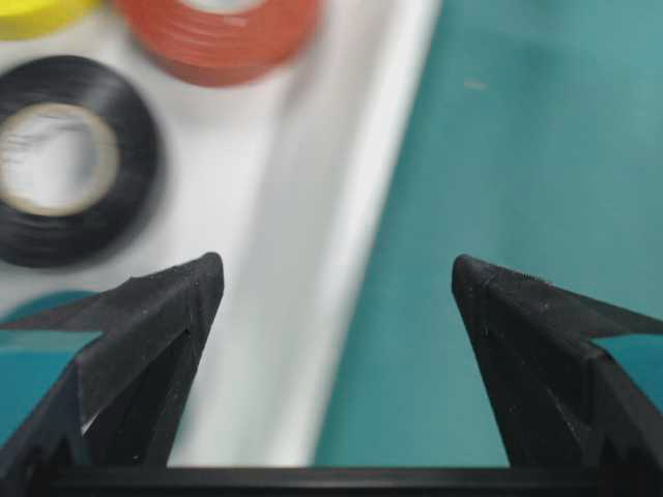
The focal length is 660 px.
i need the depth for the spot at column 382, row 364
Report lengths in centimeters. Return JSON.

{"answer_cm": 22.9}

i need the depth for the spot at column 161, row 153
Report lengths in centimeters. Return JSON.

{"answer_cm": 21.9}

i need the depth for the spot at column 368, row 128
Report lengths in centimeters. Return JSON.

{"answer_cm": 19.8}

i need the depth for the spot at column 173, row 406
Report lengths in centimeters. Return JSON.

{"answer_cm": 13.4}

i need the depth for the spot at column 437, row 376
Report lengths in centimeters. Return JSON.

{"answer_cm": 22.9}

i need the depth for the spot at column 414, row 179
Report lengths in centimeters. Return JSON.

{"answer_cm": 23.9}

